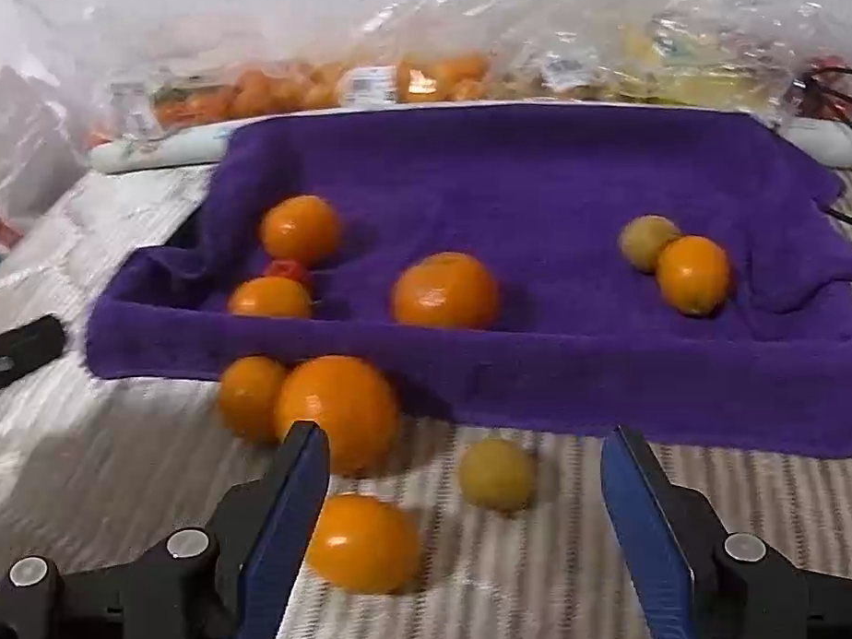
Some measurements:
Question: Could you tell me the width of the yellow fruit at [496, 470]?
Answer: ~26 millimeters

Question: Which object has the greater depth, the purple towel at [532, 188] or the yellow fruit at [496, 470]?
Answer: The purple towel

